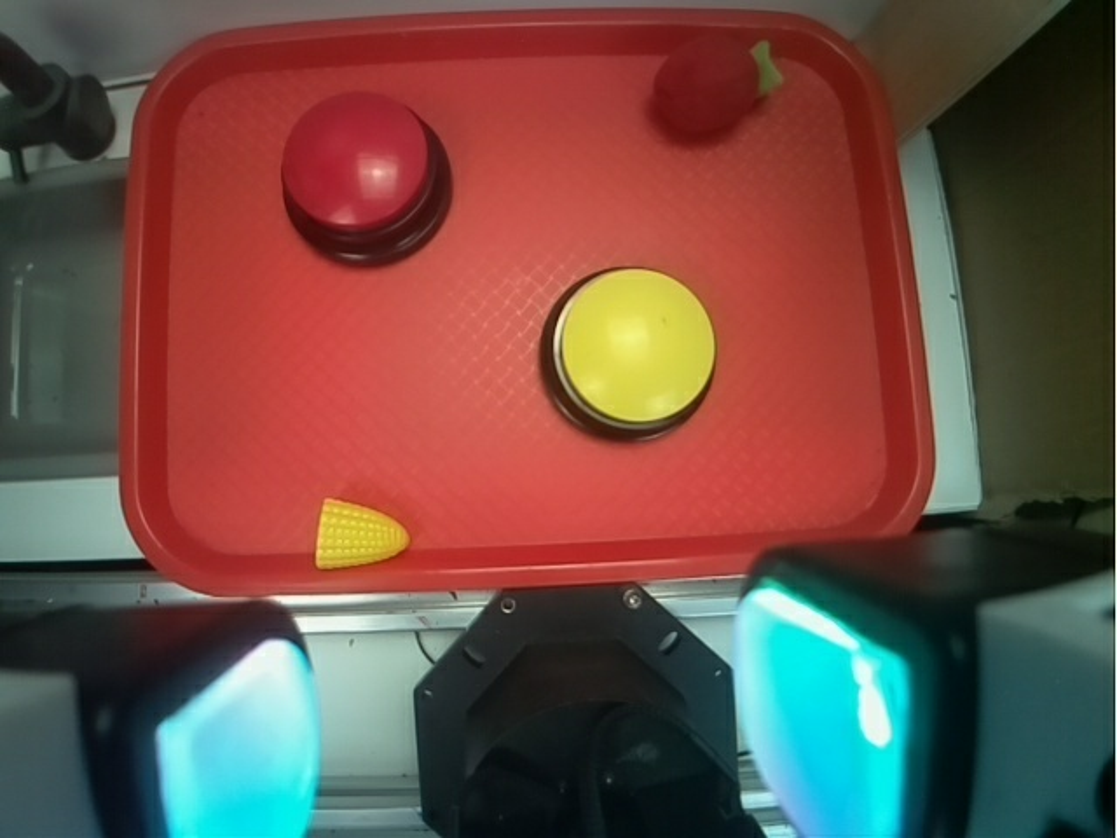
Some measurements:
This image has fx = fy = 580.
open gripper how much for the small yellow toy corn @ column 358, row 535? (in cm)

I'd estimate 2.9 cm.

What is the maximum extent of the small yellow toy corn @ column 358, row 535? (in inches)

Roughly 1.7 in at its longest.

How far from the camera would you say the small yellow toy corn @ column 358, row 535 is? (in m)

0.273 m.

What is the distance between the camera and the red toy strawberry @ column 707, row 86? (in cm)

About 28.8 cm from the camera.

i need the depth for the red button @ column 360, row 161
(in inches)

It's about 10.7 in away.

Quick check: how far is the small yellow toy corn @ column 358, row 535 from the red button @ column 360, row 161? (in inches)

The distance is about 7.0 in.

